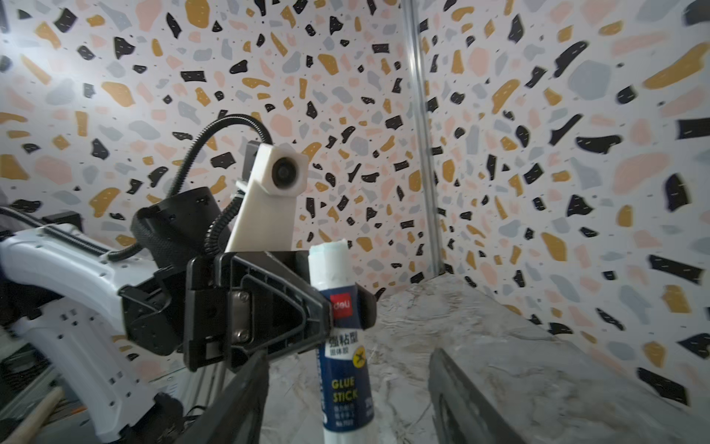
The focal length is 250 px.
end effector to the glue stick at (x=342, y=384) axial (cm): 0.7
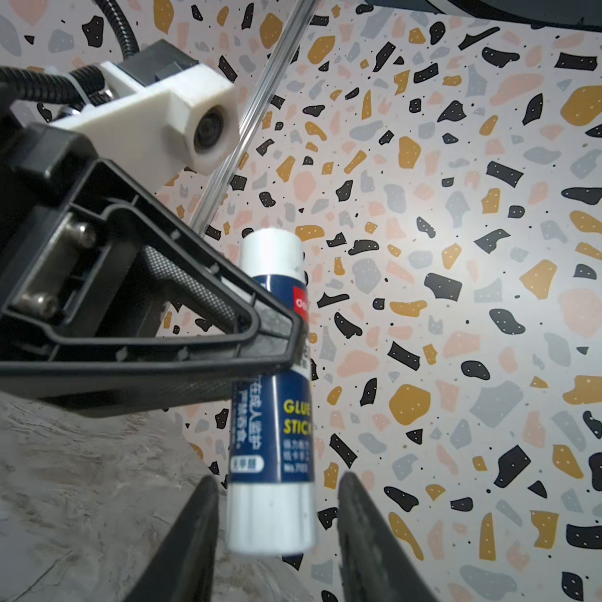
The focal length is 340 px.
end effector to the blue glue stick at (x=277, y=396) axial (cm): 1.2
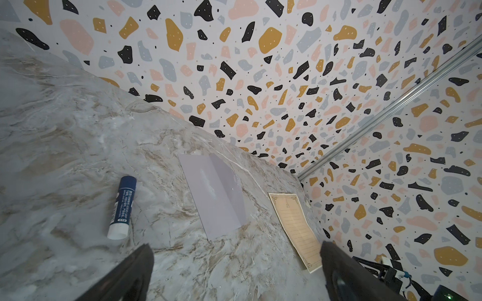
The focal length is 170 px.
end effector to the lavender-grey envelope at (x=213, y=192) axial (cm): 30.2
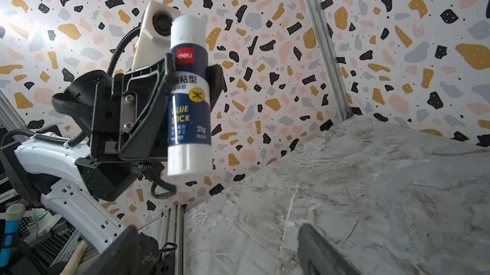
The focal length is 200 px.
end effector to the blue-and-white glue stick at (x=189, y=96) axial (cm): 4.5
